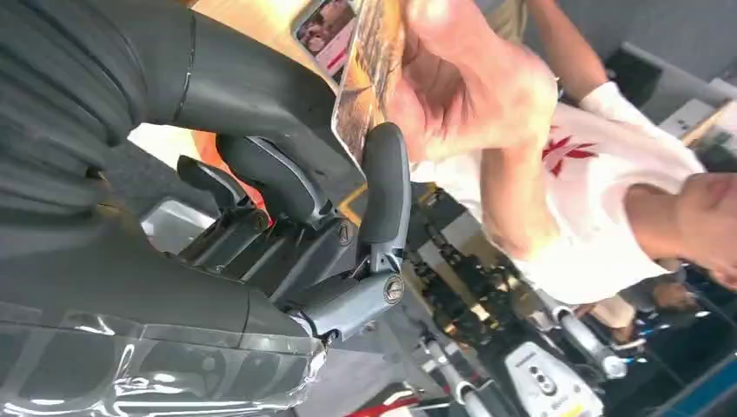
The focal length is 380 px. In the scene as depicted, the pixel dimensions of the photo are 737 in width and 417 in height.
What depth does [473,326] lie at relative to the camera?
6.155 ft

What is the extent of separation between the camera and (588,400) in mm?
1504

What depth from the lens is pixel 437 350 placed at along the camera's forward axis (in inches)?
71.61
